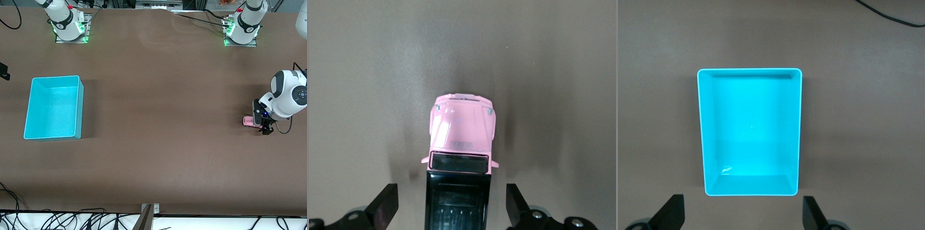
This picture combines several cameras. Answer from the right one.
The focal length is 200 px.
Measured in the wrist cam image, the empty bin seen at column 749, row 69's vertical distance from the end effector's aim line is 15.2 cm up.
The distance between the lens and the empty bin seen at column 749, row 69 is 45.7 cm.
